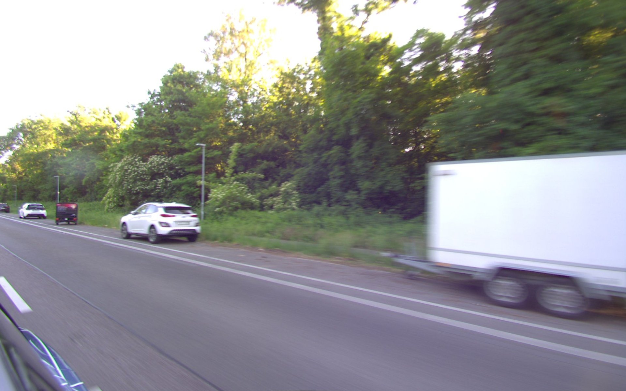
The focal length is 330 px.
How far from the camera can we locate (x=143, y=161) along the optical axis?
93.4 ft

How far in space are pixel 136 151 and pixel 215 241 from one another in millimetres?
19067

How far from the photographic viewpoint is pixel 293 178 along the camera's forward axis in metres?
22.8

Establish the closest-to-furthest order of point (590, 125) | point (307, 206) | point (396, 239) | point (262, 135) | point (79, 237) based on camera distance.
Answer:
point (590, 125)
point (396, 239)
point (79, 237)
point (307, 206)
point (262, 135)

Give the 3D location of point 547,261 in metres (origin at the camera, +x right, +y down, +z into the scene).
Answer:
(3.50, 0.95, 4.76)

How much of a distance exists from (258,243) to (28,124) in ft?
305

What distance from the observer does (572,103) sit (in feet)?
27.8

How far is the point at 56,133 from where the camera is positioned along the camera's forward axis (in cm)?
5762

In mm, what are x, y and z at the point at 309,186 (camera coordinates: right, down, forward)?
(141, -563, 24040)

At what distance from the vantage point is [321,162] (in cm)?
1955

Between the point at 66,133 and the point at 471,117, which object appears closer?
the point at 471,117

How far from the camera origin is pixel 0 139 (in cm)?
7724

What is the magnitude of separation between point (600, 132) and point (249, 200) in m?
17.3

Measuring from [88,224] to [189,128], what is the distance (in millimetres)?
10714

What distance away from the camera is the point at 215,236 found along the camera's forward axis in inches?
537

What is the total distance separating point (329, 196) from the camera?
21037mm

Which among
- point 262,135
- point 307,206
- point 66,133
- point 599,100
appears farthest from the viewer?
point 66,133

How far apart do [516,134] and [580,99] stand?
1.96m

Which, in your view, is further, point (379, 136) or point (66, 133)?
point (66, 133)

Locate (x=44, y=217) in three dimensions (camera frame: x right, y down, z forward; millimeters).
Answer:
(-25438, 2187, 31337)

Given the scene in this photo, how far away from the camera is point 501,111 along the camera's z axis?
30.2 ft

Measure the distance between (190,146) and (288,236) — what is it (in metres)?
15.0

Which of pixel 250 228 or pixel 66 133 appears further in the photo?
pixel 66 133
